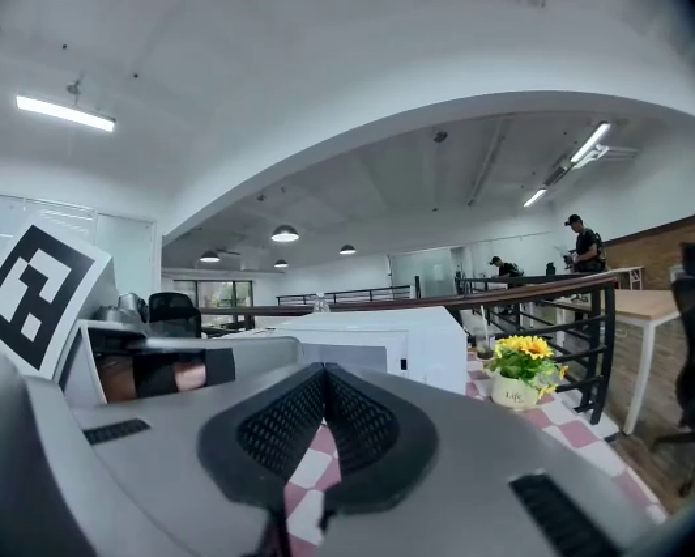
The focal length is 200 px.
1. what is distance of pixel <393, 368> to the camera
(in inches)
14.5 in
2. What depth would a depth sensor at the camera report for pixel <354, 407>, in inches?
3.2 in
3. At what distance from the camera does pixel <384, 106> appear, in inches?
41.3 in
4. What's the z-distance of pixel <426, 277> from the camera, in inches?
200.0 in
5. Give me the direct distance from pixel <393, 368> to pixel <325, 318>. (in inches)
10.1 in
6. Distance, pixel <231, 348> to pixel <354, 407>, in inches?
2.7 in
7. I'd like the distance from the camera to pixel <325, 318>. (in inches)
22.3 in
